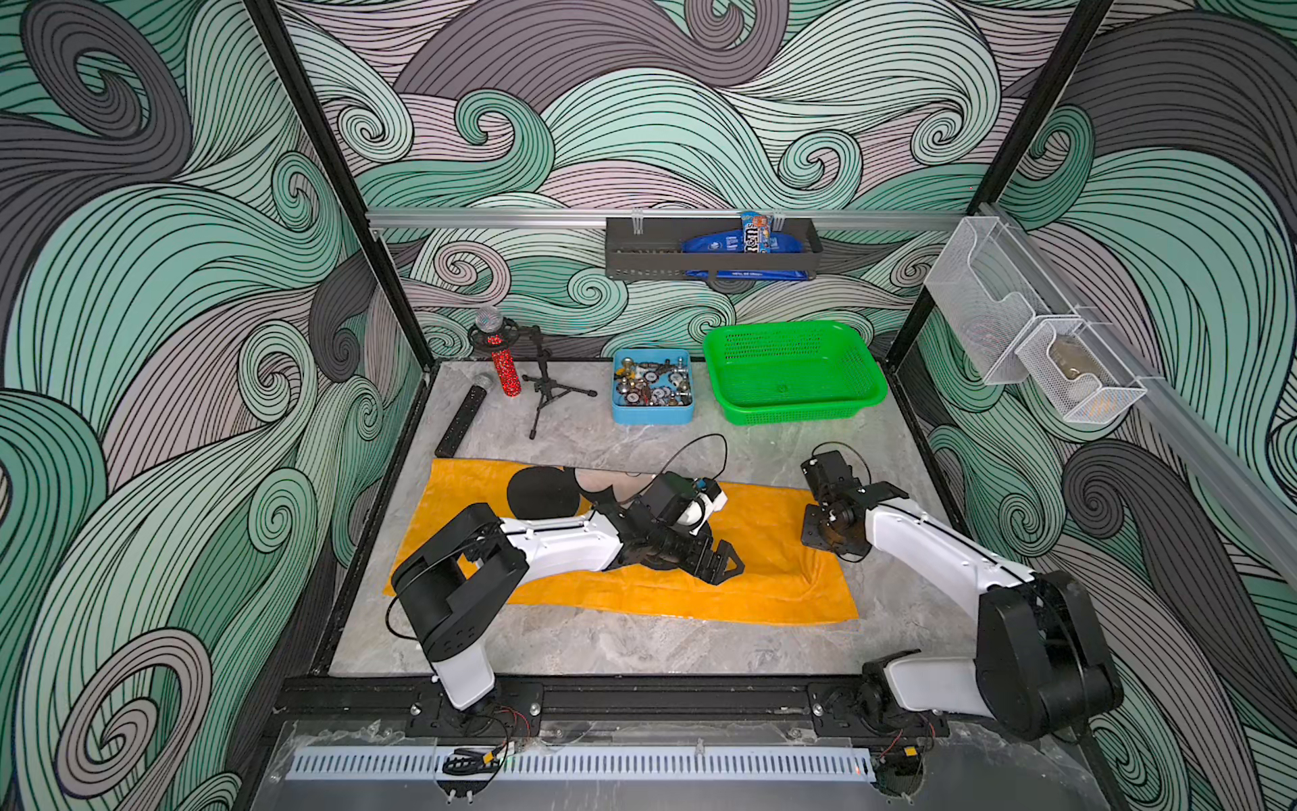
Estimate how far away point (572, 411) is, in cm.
114.1
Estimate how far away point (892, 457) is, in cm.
106.0
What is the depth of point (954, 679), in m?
0.529
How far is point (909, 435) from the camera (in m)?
1.094
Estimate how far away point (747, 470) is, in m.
1.033
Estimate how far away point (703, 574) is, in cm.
75.0
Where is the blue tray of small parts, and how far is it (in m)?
(654, 386), 1.176 m
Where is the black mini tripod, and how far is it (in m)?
(547, 388), 1.093 m
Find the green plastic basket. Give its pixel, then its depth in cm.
(821, 372), 120.5 cm
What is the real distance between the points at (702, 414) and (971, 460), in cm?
55.4
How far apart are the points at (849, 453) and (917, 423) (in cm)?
24.8
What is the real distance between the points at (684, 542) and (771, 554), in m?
0.249
